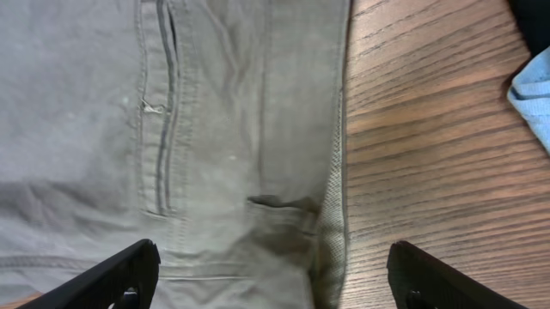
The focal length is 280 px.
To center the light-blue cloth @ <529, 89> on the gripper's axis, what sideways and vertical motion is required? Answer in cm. Right by 11.7 cm / up by 4.5 cm
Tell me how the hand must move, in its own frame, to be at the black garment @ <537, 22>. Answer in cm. Right by 11.7 cm / up by 7.3 cm / forward by 6.5 cm
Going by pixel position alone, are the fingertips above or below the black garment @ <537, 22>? Below
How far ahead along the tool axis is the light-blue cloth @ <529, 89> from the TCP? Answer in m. 0.056 m
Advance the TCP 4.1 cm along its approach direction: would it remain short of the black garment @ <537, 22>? Yes
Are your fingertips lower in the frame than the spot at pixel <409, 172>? Yes
